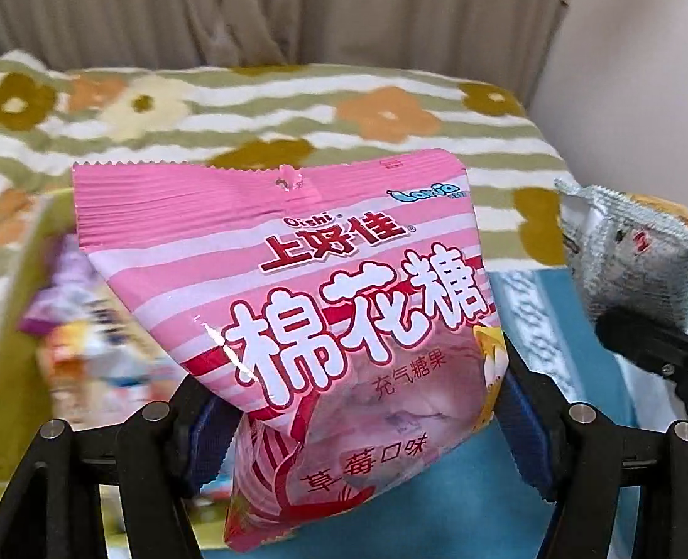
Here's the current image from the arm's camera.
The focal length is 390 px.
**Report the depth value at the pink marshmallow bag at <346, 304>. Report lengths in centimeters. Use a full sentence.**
From the viewpoint of this photo, the pink marshmallow bag at <346, 304> is 8.6 centimeters away.

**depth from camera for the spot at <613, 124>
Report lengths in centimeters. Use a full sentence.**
The depth at the spot at <613, 124> is 85.8 centimeters.

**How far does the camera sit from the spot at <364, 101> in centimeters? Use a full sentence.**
Judging by eye, the spot at <364, 101> is 102.2 centimeters from the camera.

